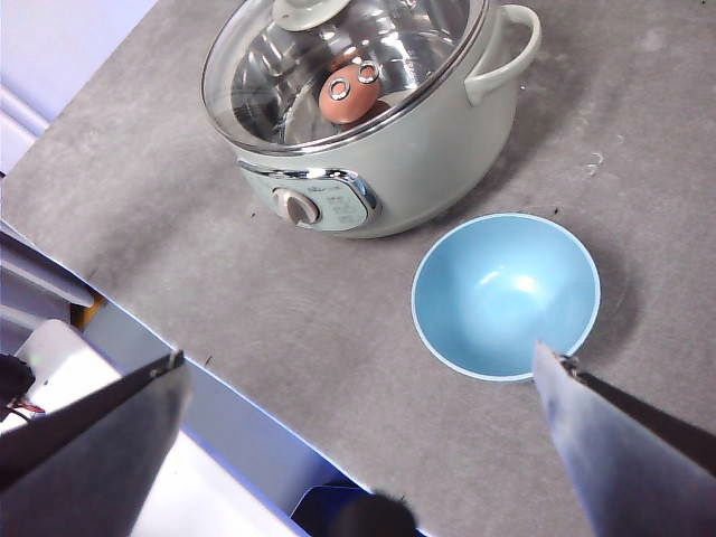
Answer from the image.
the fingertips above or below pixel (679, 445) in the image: above
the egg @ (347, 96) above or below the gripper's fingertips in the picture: above
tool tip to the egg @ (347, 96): 0.346 m
